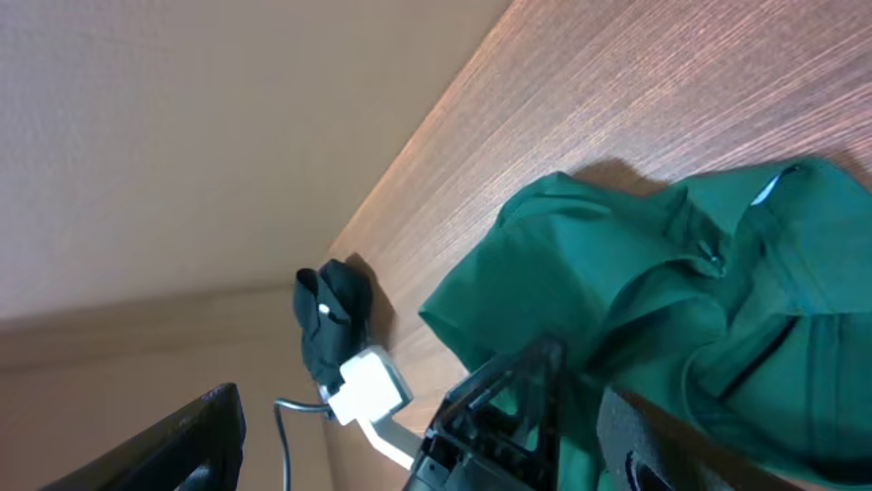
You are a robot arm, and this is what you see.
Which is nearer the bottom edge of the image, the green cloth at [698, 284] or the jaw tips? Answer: The jaw tips.
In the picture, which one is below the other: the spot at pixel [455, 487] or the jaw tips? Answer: The spot at pixel [455, 487].
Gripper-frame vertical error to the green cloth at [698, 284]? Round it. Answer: Down by 6 centimeters.
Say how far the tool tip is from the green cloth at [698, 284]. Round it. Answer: Approximately 23 centimeters.
